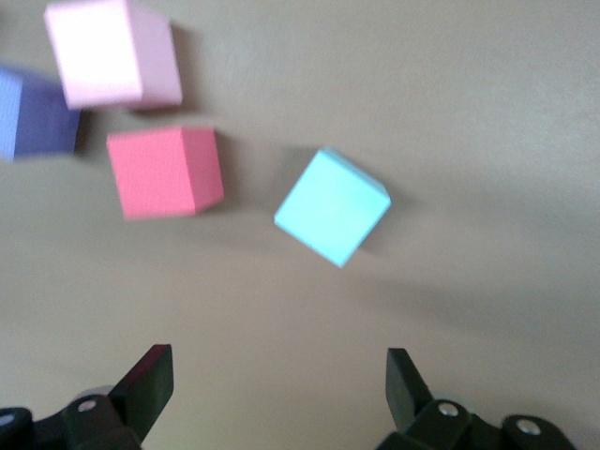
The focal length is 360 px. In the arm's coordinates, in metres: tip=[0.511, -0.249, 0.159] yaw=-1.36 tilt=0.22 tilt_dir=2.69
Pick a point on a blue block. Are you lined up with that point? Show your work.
Blue block: pixel (336, 202)
Where the gripper would land: (316, 250)
Offset right in the image ≈ 0.020 m
Offset up in the image ≈ 0.056 m
Image right, in the arm's axes = (cos(yaw), sin(yaw)) = (cos(-1.36), sin(-1.36)) = (0.209, -0.978)
Image up, in the arm's axes = (-sin(yaw), cos(yaw)) = (0.978, 0.209)
Move = offset right * image right + offset up * image up = 0.020 * (0.209, -0.978) + 0.056 * (0.978, 0.209) = (0.059, -0.008) m
Goal = tip + move = (0.511, -0.249) + (0.059, -0.008) = (0.570, -0.257) m
Distance to move = sqrt(0.059^2 + (-0.008)^2) = 0.060 m
Lined up (within 0.02 m)? 0.060 >= 0.02, so no
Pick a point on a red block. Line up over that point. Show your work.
Red block: pixel (167, 171)
Where the gripper would land: (316, 250)
Offset right in the image ≈ -0.100 m
Offset up in the image ≈ 0.078 m
Image right, in the arm's axes = (cos(yaw), sin(yaw)) = (cos(-1.36), sin(-1.36)) = (0.209, -0.978)
Image up, in the arm's axes = (-sin(yaw), cos(yaw)) = (0.978, 0.209)
Move = offset right * image right + offset up * image up = -0.100 * (0.209, -0.978) + 0.078 * (0.978, 0.209) = (0.055, 0.114) m
Goal = tip + move = (0.511, -0.249) + (0.055, 0.114) = (0.566, -0.135) m
Distance to move = sqrt(0.055^2 + 0.114^2) = 0.127 m
Lined up before the move (within 0.02 m)? 0.127 >= 0.02, so no
